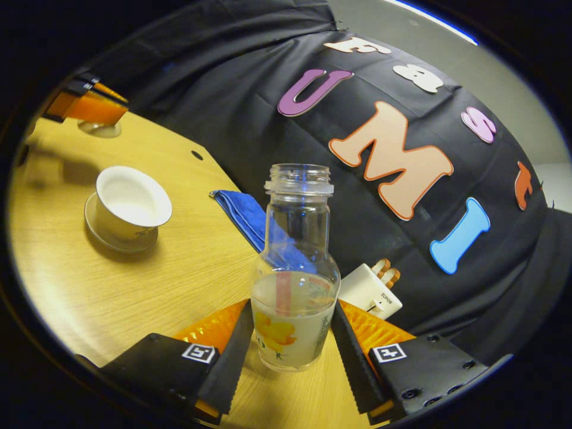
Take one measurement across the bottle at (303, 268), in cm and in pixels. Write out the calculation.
Real size ≈ 4.5 cm
Opposite edges: (254, 264), (338, 271)
Apparent size = √((338 - 254)² + (271 - 264)²) = 84 px
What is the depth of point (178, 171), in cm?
39.2
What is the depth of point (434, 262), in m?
0.46
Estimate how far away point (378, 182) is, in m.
0.50
